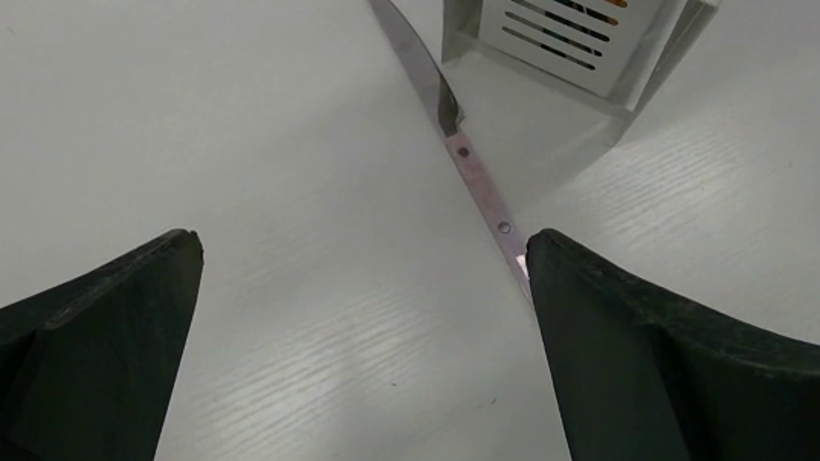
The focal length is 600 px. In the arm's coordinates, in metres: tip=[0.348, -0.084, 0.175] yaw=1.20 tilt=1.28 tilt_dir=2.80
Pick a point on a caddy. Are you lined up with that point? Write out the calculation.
Caddy: at (581, 12)
Where the gripper would land if lowered vertically: (401, 329)
Error right in the picture: about 0.086 m
Error up in the picture: about 0.123 m
Picture right, in the arm's axes = (cos(yaw), sin(yaw)) = (cos(1.20), sin(1.20)) = (0.362, 0.932)
Picture up, in the arm's axes = (-sin(yaw), cos(yaw)) = (-0.932, 0.362)
Move = error right * picture right + error up * picture up = 0.086 * (0.362, 0.932) + 0.123 * (-0.932, 0.362) = (-0.084, 0.125) m
Target = tip + move = (0.348, -0.084) + (-0.084, 0.125) = (0.264, 0.041) m
Distance to move = sqrt((-0.084)^2 + 0.125^2) = 0.151 m
Lined up (within 0.02 m)? 0.151 >= 0.02, so no
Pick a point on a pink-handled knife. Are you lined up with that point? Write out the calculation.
Pink-handled knife: at (477, 173)
Where the gripper would land if lowered vertically: (401, 329)
Error right in the picture: about 0.043 m
Error up in the picture: about 0.080 m
Picture right, in the arm's axes = (cos(yaw), sin(yaw)) = (cos(1.20), sin(1.20)) = (0.362, 0.932)
Picture up, in the arm's axes = (-sin(yaw), cos(yaw)) = (-0.932, 0.362)
Move = error right * picture right + error up * picture up = 0.043 * (0.362, 0.932) + 0.080 * (-0.932, 0.362) = (-0.059, 0.069) m
Target = tip + move = (0.348, -0.084) + (-0.059, 0.069) = (0.289, -0.015) m
Distance to move = sqrt((-0.059)^2 + 0.069^2) = 0.091 m
Lined up (within 0.02 m)? 0.091 >= 0.02, so no
